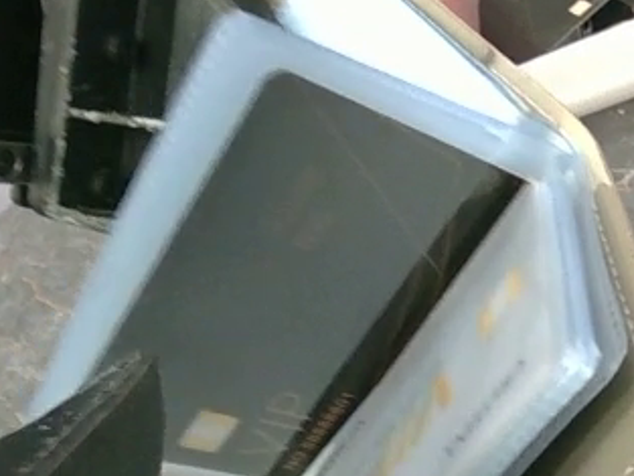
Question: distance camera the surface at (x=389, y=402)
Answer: About 5.7 in from the camera.

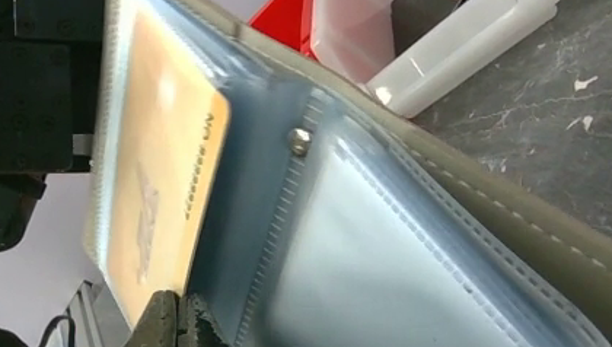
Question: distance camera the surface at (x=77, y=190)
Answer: About 31.5 in from the camera.

